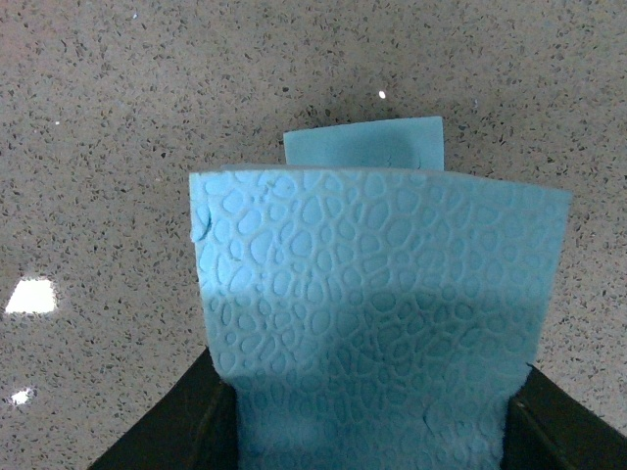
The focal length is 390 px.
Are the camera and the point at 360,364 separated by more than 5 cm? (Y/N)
Y
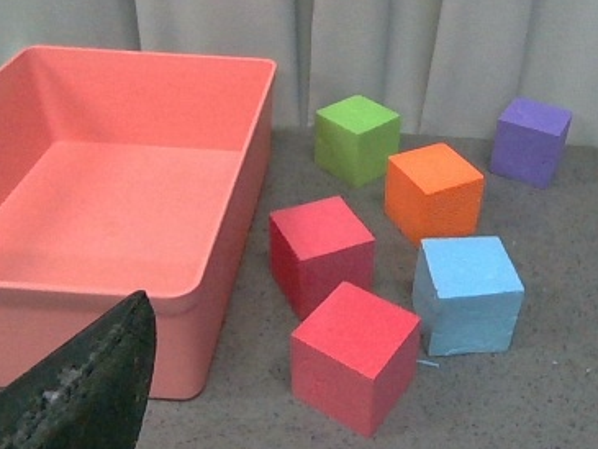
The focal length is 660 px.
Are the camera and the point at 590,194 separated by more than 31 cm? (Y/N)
Y
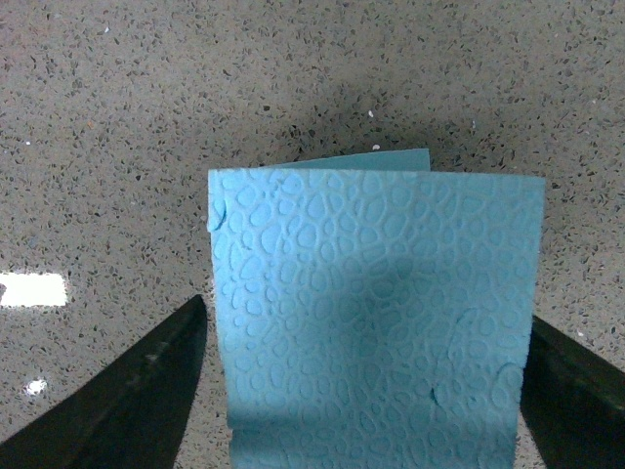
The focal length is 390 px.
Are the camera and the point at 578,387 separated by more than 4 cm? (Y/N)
Y
